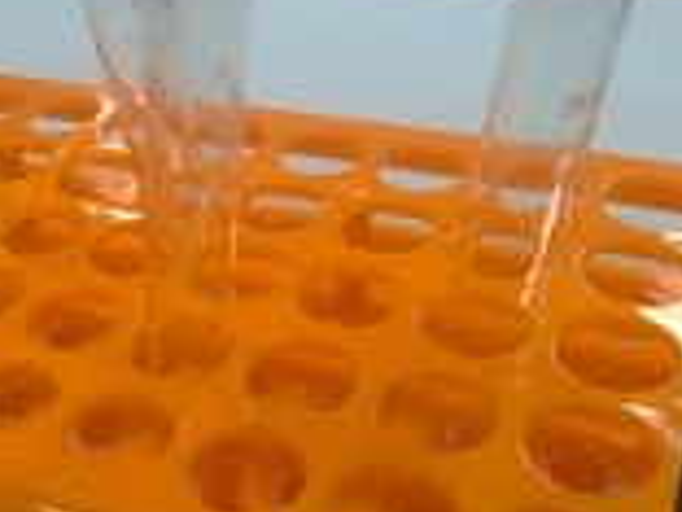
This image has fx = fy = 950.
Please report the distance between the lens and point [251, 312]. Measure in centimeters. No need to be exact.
Approximately 17 centimeters
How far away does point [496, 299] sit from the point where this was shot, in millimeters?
Approximately 173 millimeters
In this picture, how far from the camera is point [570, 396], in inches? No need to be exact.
Approximately 6 inches
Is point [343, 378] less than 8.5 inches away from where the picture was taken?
Yes
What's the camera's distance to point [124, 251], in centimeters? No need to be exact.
Approximately 19 centimeters
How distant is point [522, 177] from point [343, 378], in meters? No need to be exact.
Approximately 0.05 meters
